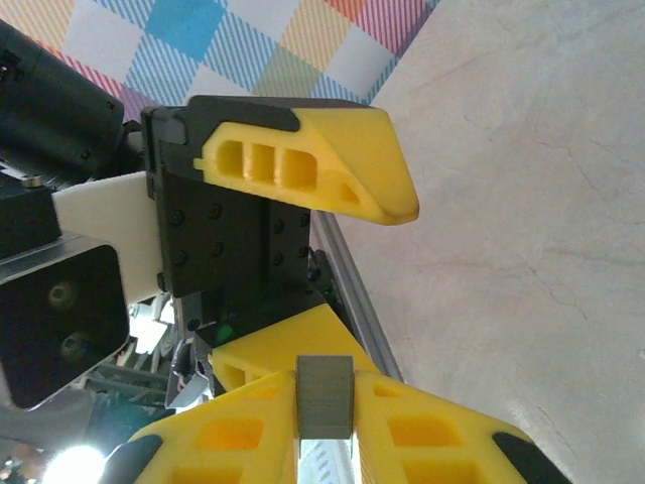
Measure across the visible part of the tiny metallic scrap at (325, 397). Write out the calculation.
Real size: about 1.9 cm
Opposite edges: (325, 356), (325, 438)
Apparent size = 438 - 356 = 82 px
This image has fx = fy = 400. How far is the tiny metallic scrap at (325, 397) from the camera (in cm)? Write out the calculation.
Distance from the camera = focal length * real size / apparent size = 400 * 1.9 / 82 = 9.3 cm
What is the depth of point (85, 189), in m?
0.13
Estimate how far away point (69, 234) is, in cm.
12.5
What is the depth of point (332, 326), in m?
0.16
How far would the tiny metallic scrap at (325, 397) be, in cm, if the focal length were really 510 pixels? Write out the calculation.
Distance from the camera = focal length * real size / apparent size = 510 * 1.9 / 82 = 11.8 cm
